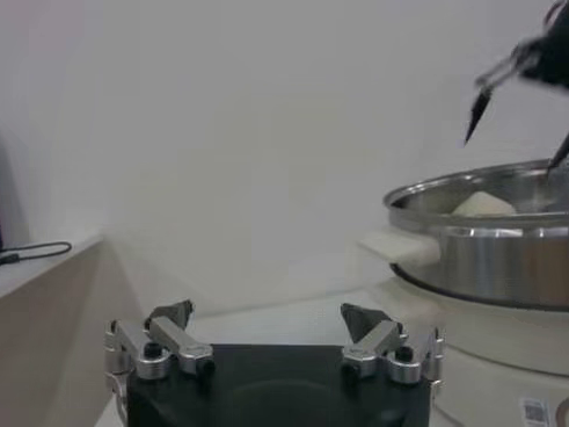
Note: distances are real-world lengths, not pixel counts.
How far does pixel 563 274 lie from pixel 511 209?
0.707ft

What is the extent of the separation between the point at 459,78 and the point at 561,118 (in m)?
0.195

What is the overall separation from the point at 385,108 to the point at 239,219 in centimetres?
33.9

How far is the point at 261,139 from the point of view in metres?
0.712

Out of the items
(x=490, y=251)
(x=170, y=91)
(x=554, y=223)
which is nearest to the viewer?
(x=554, y=223)

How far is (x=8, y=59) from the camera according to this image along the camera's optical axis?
662 millimetres

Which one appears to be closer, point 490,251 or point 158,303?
point 490,251

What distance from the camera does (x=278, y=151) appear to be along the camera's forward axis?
717mm

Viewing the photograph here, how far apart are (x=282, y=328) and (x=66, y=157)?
20.01 inches

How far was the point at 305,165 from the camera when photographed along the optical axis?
2.376ft

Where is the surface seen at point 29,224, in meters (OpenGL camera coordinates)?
(-0.495, -0.021, -0.698)

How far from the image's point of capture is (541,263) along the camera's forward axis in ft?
0.937

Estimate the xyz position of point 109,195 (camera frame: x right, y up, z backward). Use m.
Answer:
(-0.334, 0.034, -0.703)

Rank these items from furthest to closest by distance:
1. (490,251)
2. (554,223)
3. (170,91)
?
1. (170,91)
2. (490,251)
3. (554,223)

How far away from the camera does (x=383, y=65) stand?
0.711 meters

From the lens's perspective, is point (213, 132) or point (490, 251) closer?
point (490, 251)

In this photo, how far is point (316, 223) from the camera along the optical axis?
2.425 ft

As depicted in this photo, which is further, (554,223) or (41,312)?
(41,312)

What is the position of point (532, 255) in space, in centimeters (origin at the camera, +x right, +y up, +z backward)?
(17.6, -3.0, -28.7)

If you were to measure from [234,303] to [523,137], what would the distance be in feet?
2.016

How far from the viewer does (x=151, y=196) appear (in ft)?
2.325

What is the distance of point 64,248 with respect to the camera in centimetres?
56.1

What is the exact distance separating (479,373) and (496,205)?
223 millimetres
